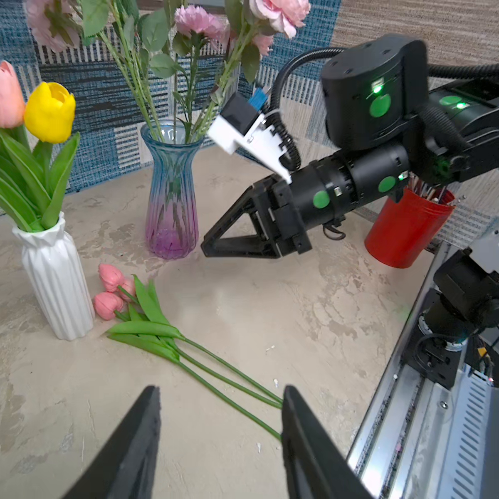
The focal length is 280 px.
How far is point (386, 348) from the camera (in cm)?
45.6
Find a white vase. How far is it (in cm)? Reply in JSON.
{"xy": [51, 262], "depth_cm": 31.6}
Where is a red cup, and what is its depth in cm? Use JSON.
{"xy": [409, 222], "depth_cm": 55.3}
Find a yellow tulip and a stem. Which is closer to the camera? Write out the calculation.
Yellow tulip: pixel (49, 117), depth: about 21.8 cm
Stem: pixel (184, 368), depth: about 39.1 cm
Comparison: 21.8 < 39.1
Closer: yellow tulip
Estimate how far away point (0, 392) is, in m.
0.35
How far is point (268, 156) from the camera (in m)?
0.26
